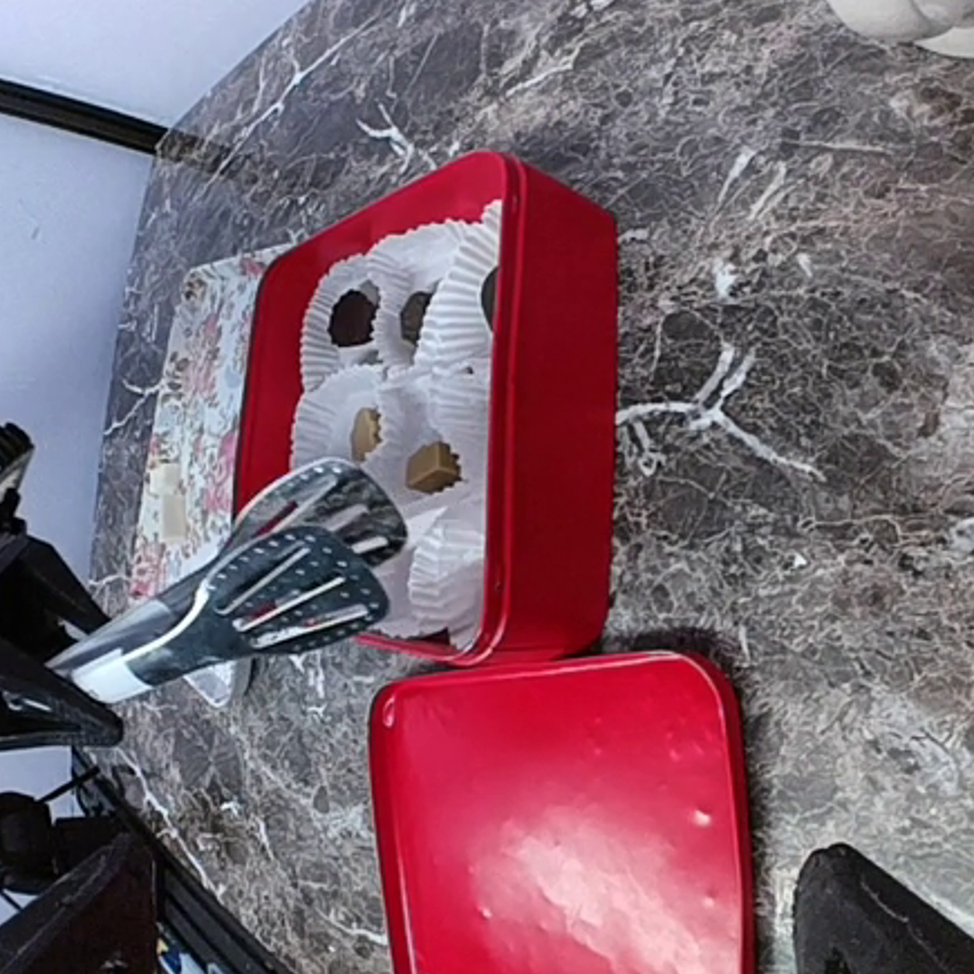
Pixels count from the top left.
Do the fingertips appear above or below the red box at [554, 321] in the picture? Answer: below
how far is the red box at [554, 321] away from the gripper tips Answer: 201mm
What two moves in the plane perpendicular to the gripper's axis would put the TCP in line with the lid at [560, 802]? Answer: right by 33mm, down by 130mm
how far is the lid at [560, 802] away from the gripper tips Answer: 192mm
